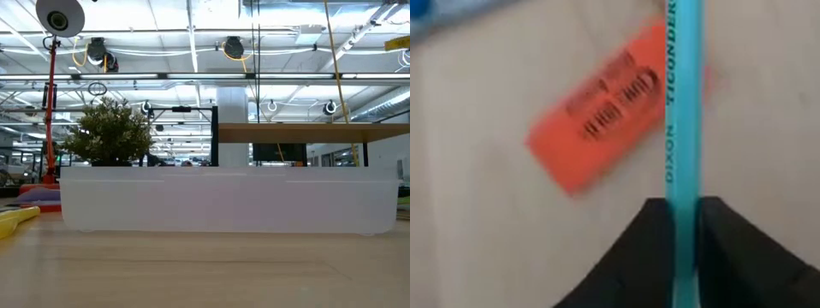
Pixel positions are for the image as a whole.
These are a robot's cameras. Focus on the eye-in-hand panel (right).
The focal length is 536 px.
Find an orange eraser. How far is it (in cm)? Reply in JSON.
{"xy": [604, 129], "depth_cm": 13.6}
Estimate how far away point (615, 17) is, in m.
0.144
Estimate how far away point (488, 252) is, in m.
0.144
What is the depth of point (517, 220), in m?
0.143
